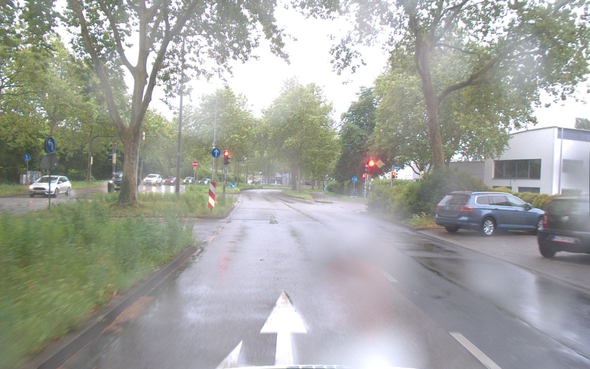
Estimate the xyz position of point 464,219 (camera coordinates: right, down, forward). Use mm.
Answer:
(5512, 1210, 16576)

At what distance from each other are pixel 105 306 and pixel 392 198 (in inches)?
814

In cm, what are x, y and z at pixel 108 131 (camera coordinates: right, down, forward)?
(-2355, -588, 6101)

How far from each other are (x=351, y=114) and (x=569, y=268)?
61.7m

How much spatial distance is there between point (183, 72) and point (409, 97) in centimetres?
3408

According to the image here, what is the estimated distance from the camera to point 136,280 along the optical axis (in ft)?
21.1

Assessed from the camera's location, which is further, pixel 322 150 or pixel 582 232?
pixel 322 150

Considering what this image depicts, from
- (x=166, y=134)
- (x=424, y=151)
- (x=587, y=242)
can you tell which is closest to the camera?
(x=587, y=242)

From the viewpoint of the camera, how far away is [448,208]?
56.5 ft

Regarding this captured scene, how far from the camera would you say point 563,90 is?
2384cm

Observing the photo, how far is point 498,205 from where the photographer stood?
17.0 metres

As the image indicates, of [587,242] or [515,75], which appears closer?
[587,242]

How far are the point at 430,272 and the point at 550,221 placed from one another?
15.4 ft

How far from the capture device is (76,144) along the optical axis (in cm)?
5400

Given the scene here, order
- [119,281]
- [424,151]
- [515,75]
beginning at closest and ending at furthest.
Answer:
[119,281] → [515,75] → [424,151]

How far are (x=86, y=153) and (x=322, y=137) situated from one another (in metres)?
30.9

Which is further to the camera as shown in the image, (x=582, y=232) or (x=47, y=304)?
(x=582, y=232)

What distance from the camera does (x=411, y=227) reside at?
19300 millimetres

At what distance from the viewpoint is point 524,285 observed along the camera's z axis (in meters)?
8.27

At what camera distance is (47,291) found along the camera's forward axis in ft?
19.1

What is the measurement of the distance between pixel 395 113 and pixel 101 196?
119ft

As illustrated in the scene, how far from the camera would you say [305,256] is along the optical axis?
34.6 feet

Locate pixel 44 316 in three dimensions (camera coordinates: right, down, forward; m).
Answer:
(-2.23, 1.13, 4.34)
